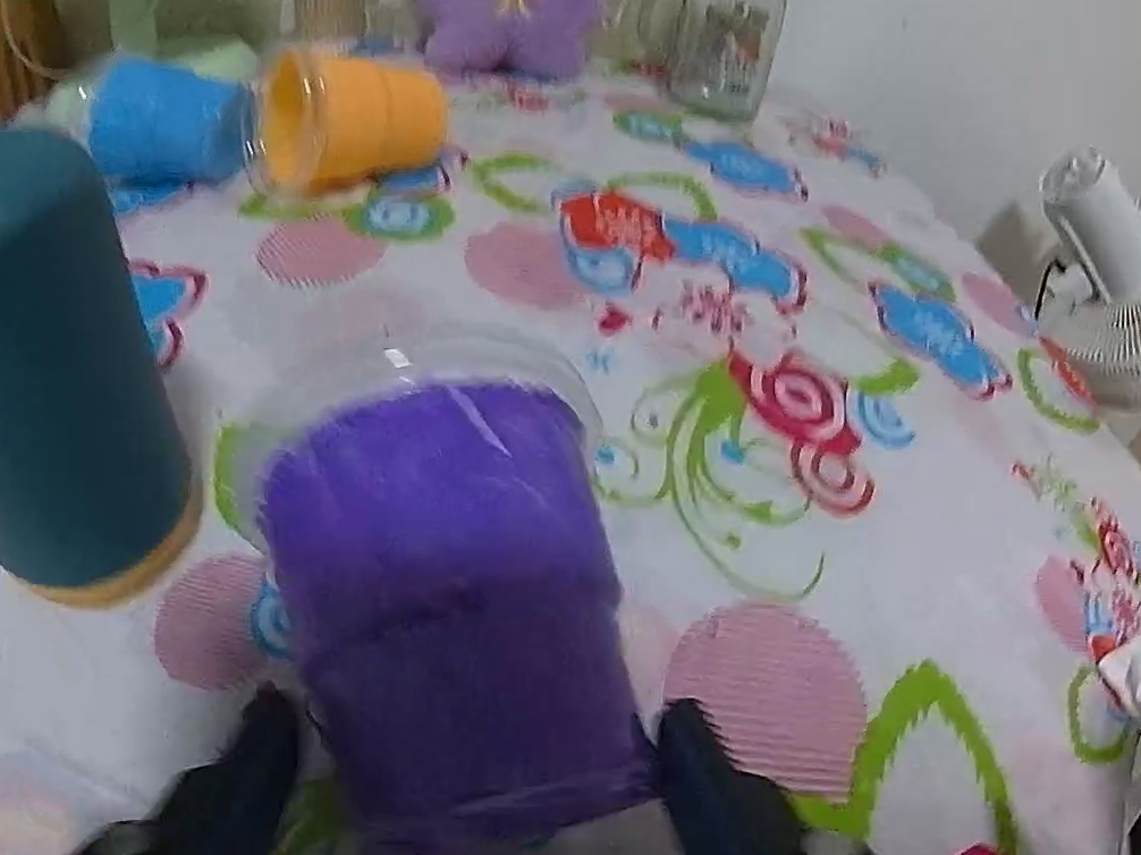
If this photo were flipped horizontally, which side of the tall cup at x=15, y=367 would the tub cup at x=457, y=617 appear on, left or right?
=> Left.
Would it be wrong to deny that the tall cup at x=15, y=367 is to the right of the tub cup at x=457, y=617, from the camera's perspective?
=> No.
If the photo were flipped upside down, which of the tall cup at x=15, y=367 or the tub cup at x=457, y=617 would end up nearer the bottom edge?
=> The tall cup.
